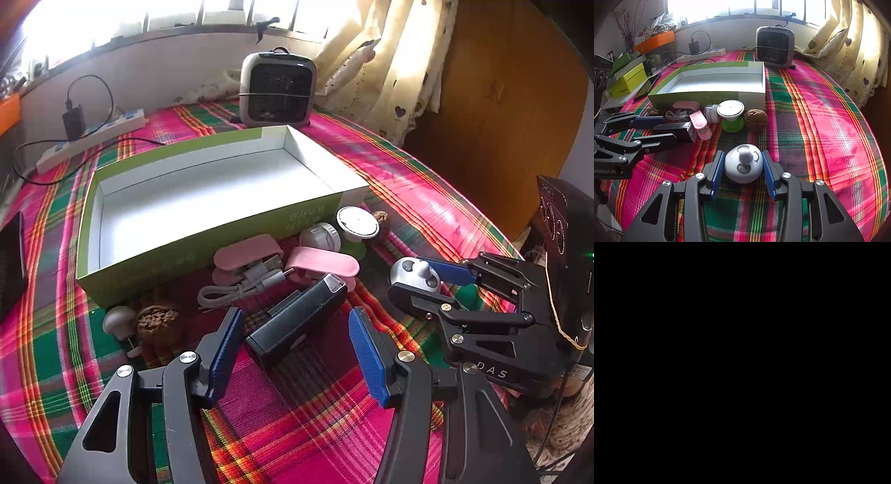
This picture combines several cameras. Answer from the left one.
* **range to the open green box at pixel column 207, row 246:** 13.7 cm
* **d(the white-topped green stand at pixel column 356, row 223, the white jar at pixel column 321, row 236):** 2.9 cm
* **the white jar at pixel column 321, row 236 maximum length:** 2.8 cm
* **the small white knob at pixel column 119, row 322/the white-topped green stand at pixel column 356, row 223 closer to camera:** the small white knob
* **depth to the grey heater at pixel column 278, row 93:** 28.5 cm
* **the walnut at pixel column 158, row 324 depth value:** 10.0 cm
